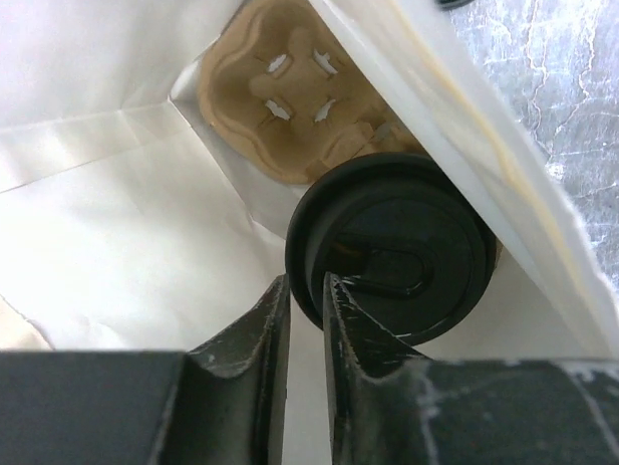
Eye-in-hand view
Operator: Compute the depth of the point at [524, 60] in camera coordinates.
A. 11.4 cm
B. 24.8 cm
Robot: B
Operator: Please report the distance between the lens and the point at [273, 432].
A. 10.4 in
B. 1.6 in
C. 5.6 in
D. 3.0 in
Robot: D
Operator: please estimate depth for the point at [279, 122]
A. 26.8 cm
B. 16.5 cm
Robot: A
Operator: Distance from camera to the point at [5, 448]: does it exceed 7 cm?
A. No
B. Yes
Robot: A
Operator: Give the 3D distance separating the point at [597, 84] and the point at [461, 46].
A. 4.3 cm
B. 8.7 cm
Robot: B
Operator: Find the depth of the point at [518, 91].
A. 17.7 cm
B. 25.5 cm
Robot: B
